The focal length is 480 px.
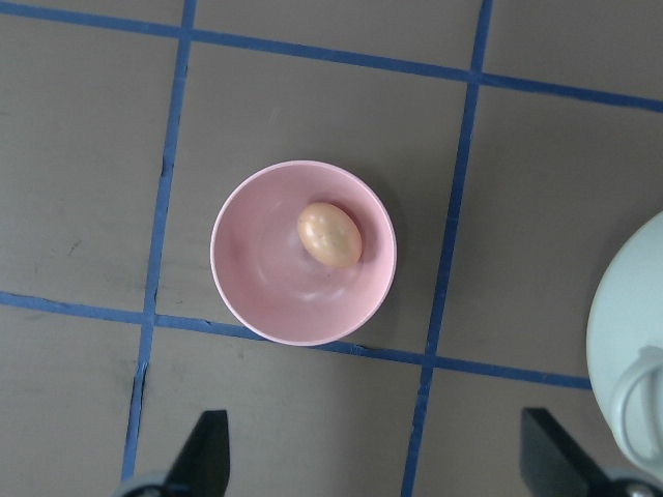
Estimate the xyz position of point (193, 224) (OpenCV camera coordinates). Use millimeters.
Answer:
(-120, -20, 404)

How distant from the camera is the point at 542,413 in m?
0.140

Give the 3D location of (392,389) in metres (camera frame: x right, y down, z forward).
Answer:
(0.048, 0.122, 0.410)

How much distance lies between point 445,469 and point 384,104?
0.316 metres

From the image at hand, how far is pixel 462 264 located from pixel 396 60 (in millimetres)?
178

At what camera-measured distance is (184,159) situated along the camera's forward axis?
40.1 cm

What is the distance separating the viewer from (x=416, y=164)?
0.399 metres

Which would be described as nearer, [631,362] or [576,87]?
[631,362]

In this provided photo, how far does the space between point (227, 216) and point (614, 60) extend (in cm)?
33.8

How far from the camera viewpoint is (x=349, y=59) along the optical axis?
1.294 feet

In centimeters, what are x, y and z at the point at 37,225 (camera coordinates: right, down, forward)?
(-25.3, -1.9, 40.5)

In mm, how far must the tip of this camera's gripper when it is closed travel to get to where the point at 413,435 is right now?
277

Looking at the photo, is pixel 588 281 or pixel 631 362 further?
pixel 588 281

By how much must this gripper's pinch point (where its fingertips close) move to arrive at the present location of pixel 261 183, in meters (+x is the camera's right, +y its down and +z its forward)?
(-0.067, -0.106, 0.193)

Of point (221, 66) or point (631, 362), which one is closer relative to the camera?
point (631, 362)

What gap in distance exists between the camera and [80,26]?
0.395m

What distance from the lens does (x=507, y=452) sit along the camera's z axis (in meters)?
0.411

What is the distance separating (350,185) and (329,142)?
0.212 feet

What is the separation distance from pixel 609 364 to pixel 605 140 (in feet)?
0.598

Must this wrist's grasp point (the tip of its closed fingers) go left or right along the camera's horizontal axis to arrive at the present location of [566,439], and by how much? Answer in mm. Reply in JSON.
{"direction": "right", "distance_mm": 48}

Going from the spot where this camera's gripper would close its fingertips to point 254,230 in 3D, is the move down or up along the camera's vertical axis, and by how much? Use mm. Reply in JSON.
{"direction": "up", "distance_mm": 72}

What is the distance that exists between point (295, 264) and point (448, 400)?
0.174m

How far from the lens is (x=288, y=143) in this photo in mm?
399

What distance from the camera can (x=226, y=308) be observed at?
0.408 metres

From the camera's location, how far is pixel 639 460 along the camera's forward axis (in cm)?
28.7
